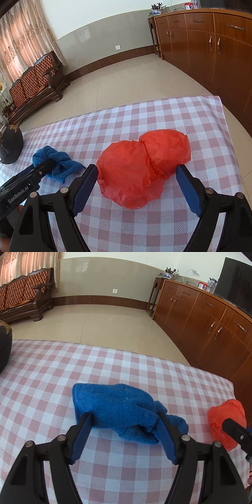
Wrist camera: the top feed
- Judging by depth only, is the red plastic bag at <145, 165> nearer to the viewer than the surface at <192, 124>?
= Yes
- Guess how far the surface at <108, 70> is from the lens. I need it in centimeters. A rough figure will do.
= 192
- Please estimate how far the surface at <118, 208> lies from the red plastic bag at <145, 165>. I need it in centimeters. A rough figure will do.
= 7
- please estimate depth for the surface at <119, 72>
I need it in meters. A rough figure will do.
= 1.70
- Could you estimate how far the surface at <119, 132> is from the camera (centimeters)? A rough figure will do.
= 19
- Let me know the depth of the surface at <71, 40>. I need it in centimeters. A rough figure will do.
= 163
